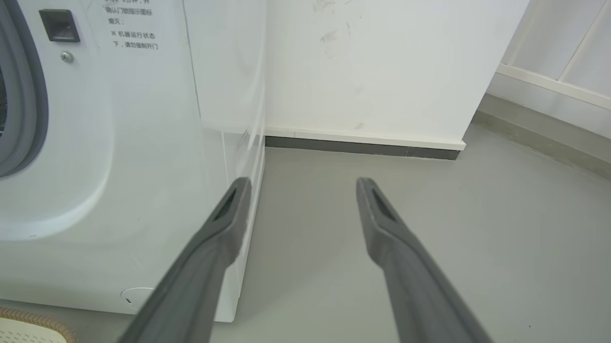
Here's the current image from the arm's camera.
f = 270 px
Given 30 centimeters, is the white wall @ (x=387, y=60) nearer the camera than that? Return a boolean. false
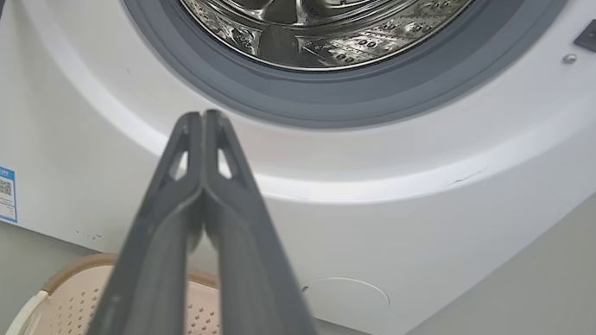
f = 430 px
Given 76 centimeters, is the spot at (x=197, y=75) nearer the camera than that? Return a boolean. true
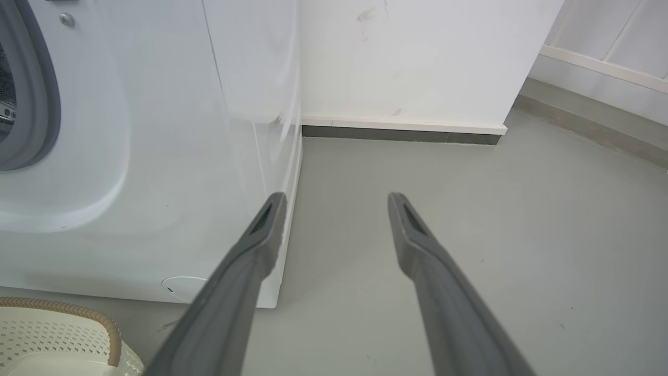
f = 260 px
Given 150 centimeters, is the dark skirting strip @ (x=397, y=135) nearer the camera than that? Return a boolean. true
